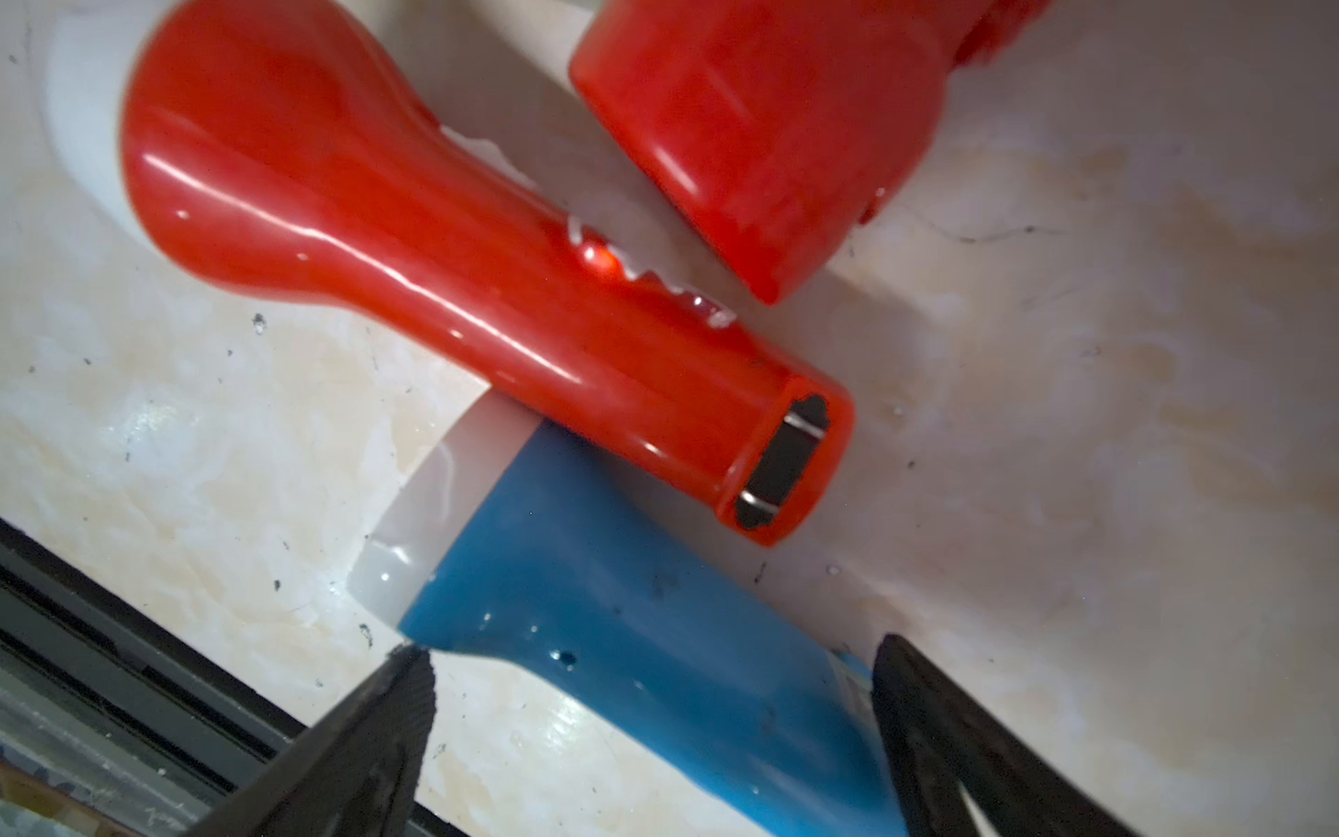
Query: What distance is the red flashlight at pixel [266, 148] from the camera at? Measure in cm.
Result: 6.1 cm
